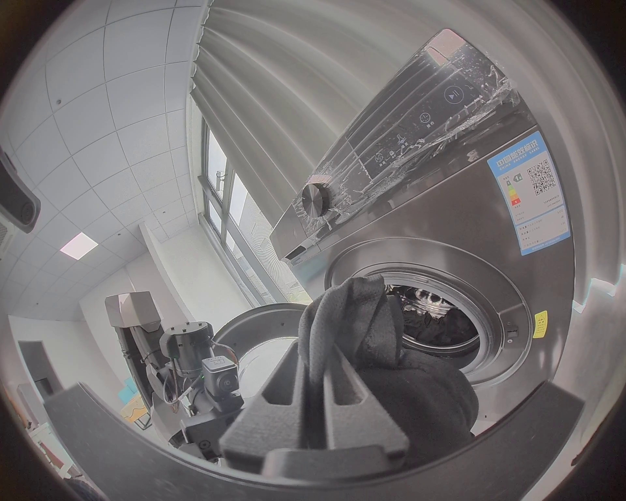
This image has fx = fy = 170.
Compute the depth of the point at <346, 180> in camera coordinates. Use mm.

Approximately 224 millimetres.

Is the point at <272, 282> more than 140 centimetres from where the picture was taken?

Yep

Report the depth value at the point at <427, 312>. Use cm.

51.7 centimetres or so.

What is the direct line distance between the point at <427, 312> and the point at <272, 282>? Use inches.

I'd say 100.9 inches.

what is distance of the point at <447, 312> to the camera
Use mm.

446 millimetres.

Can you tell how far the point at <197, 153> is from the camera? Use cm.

About 208.3 centimetres.

